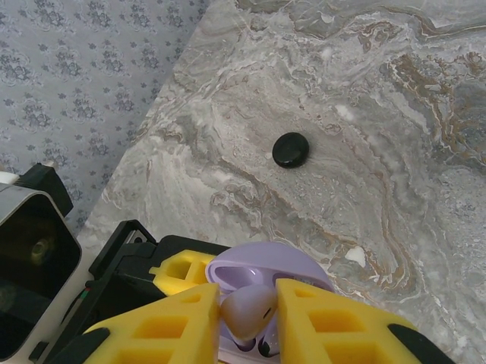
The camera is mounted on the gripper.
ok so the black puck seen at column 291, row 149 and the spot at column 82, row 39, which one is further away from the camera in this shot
the spot at column 82, row 39

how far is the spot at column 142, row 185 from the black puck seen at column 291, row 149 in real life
about 31.6 centimeters

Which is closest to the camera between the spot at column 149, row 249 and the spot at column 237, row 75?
the spot at column 149, row 249

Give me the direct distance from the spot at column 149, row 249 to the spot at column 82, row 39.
about 59.8 centimeters

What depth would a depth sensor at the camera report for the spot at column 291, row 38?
about 48.2 centimeters

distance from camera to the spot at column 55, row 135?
about 58.9 centimeters

